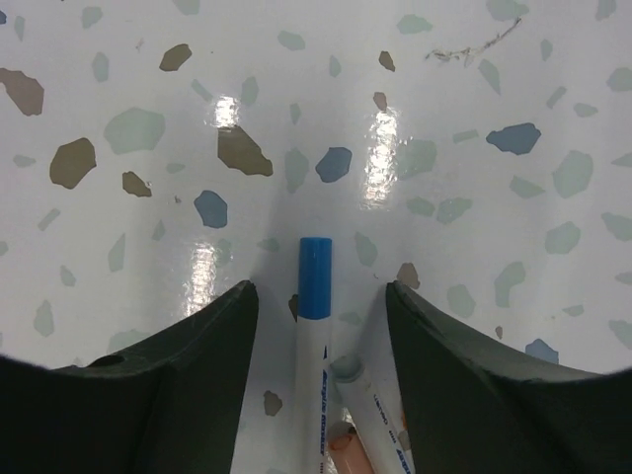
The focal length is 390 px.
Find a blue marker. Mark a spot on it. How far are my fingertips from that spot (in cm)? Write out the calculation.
Where the fingertips would meet: at (320, 289), depth ≈ 14.9 cm
Blue marker: at (314, 261), depth ≈ 14.6 cm
Ahead = object depth - fingertip depth = 14.6 - 14.9 = -0.3 cm
Right of the fingertips ≈ -0.2 cm
Down from the fingertips ≈ -1.1 cm
Straight-line distance = √(ahead² + right² + down²) = √((-0.3)² + (-0.2)² + (-1.1)²) = 1.2 cm
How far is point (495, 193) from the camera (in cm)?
15.5
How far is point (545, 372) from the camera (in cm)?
6.4
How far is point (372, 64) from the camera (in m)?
0.154
